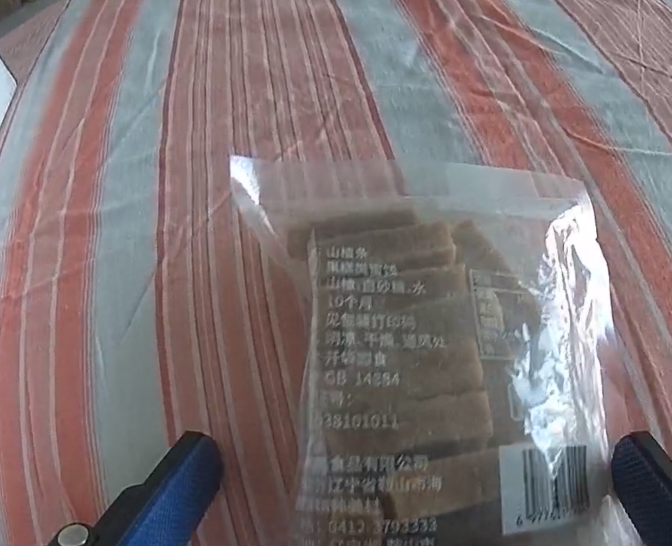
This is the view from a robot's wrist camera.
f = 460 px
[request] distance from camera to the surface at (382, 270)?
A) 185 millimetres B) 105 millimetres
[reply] B
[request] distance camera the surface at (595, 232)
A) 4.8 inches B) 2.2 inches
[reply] A
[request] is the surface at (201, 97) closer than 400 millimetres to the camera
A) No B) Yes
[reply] B
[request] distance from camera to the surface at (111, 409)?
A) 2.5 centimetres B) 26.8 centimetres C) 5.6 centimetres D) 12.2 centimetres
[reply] D
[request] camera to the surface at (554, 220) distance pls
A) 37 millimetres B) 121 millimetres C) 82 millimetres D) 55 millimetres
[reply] B
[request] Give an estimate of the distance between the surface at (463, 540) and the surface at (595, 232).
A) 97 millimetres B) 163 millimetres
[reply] A
